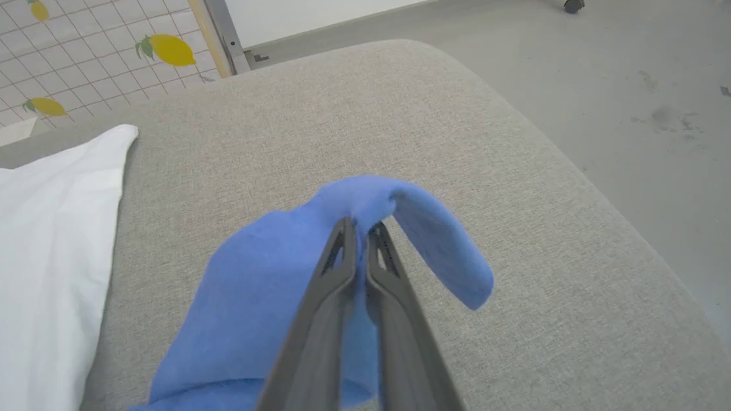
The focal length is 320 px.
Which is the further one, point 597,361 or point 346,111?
point 346,111

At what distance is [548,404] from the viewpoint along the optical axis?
0.566 ft

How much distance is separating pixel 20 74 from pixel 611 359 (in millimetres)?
1091

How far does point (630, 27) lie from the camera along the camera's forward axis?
1021 mm

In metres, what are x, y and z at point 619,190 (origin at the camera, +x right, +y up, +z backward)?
(0.521, 0.032, -0.677)

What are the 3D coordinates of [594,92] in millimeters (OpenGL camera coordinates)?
(600, 297, -855)

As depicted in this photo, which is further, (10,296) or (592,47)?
(592,47)

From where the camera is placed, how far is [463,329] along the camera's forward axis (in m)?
0.20

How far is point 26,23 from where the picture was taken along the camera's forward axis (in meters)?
0.58

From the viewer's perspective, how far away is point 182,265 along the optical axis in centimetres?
21.0

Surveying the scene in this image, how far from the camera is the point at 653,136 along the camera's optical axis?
0.75 meters

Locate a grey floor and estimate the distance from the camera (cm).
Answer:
[661,62], 91.0 cm

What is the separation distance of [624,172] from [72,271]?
90.9cm

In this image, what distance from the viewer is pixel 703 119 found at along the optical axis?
774mm

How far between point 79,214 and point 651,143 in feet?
3.34

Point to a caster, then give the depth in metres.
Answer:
(573,4), 1.070 metres

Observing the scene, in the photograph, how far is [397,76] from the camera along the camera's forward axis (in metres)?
0.35

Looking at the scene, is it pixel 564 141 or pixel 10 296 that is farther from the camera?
pixel 564 141

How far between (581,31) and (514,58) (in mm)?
277
